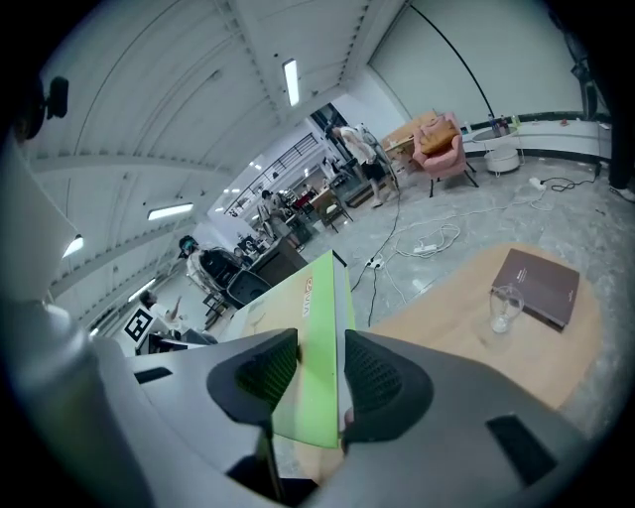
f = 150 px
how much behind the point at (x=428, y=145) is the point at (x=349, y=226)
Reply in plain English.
The point at (x=349, y=226) is farther from the camera than the point at (x=428, y=145) by 1.51 m.

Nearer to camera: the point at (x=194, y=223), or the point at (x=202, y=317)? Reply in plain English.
Checking the point at (x=194, y=223) against the point at (x=202, y=317), the one with less depth is the point at (x=194, y=223).

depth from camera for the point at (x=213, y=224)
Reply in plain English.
The picture puts the point at (x=213, y=224) at a depth of 4.04 m.

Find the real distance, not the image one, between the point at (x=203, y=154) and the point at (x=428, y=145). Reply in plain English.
The 3D distance between the point at (x=203, y=154) and the point at (x=428, y=145) comes to 3.77 m.

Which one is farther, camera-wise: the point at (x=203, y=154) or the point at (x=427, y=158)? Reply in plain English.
Of the point at (x=203, y=154) and the point at (x=427, y=158), the one farther from the camera is the point at (x=203, y=154).

